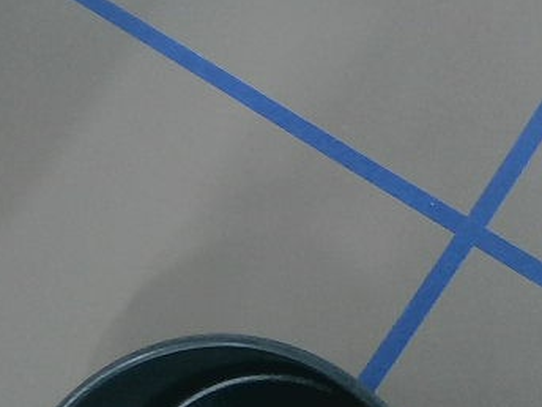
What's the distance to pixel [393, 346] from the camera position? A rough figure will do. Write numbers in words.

thirty-three centimetres

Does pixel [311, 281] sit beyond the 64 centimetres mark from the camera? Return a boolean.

false

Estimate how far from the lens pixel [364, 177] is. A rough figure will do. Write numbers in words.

thirty-six centimetres

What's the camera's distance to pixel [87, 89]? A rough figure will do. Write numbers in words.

forty-one centimetres

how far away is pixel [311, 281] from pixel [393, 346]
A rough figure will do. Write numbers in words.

five centimetres

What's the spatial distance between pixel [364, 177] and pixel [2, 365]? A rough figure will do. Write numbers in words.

twenty-one centimetres

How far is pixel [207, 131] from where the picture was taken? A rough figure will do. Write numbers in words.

thirty-nine centimetres

